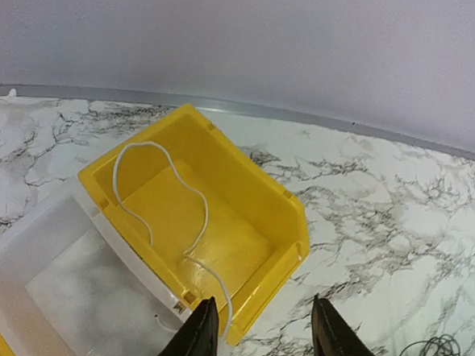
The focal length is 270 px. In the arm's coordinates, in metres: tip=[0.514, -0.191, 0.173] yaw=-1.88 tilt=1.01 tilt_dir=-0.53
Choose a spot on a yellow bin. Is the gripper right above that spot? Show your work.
Yellow bin: at (254, 243)
Where the gripper would land: (208, 315)
Error right in the picture ≈ 0.044 m
Error up in the picture ≈ 0.075 m
Picture right, in the arm's axes = (cos(yaw), sin(yaw)) = (cos(-1.88), sin(-1.88)) = (-0.304, -0.953)
Picture up, in the arm's axes = (-sin(yaw), cos(yaw)) = (0.953, -0.304)
Move = error right · picture right + error up · picture up = 0.044 · (-0.304, -0.953) + 0.075 · (0.953, -0.304) = (0.058, -0.065) m
Goal = tip + move = (0.514, -0.191) + (0.058, -0.065) = (0.572, -0.256) m
Distance to move = √(0.058² + (-0.065)²) = 0.087 m
Lined up (within 0.02 m)? 0.087 ≥ 0.02, so no
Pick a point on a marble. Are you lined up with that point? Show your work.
Marble: at (412, 257)
Where the gripper would land: (208, 315)
Error right in the picture ≈ 0.278 m
Error up in the picture ≈ 0.063 m
Picture right, in the arm's axes = (cos(yaw), sin(yaw)) = (cos(-1.88), sin(-1.88)) = (-0.304, -0.953)
Picture up, in the arm's axes = (-sin(yaw), cos(yaw)) = (0.953, -0.304)
Move = error right · picture right + error up · picture up = 0.278 · (-0.304, -0.953) + 0.063 · (0.953, -0.304) = (-0.024, -0.284) m
Goal = tip + move = (0.514, -0.191) + (-0.024, -0.284) = (0.490, -0.475) m
Distance to move = √((-0.024)² + (-0.284)²) = 0.285 m
Lined up (within 0.02 m)? 0.285 ≥ 0.02, so no
